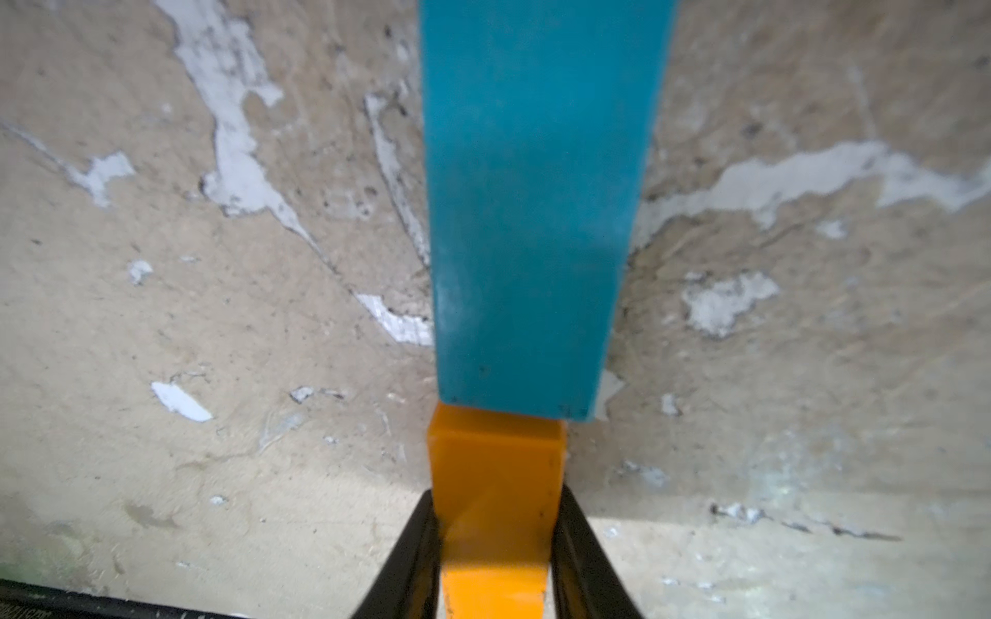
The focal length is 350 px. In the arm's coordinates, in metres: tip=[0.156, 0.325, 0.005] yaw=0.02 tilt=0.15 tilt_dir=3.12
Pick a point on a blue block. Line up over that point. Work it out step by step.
Blue block: at (530, 215)
Where the gripper would land: (494, 506)
Offset right in the image ≈ 0.007 m
Offset up in the image ≈ 0.077 m
Image right, in the arm's axes = (cos(yaw), sin(yaw)) = (cos(0.02), sin(0.02)) = (1.000, 0.020)
Image up, in the arm's axes = (-sin(yaw), cos(yaw)) = (-0.020, 1.000)
Move = offset right × image right + offset up × image up = 0.007 × (1.000, 0.020) + 0.077 × (-0.020, 1.000) = (0.005, 0.077) m
Goal = tip + move = (0.156, 0.325) + (0.005, 0.077) = (0.161, 0.402) m
Distance to move = √(0.005² + 0.077²) = 0.077 m
Lined up already (within 0.02 m)? 0.077 ≥ 0.02, so no
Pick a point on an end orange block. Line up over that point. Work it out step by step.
End orange block: at (496, 460)
Where the gripper would land: (494, 506)
Offset right in the image ≈ 0.002 m
Offset up in the image ≈ 0.029 m
Image right, in the arm's axes = (cos(yaw), sin(yaw)) = (cos(0.02), sin(0.02)) = (1.000, 0.020)
Image up, in the arm's axes = (-sin(yaw), cos(yaw)) = (-0.020, 1.000)
Move = offset right × image right + offset up × image up = 0.002 × (1.000, 0.020) + 0.029 × (-0.020, 1.000) = (0.001, 0.029) m
Goal = tip + move = (0.156, 0.325) + (0.001, 0.029) = (0.157, 0.354) m
Distance to move = √(0.001² + 0.029²) = 0.029 m
Lined up already (within 0.02 m)? 0.029 ≥ 0.02, so no
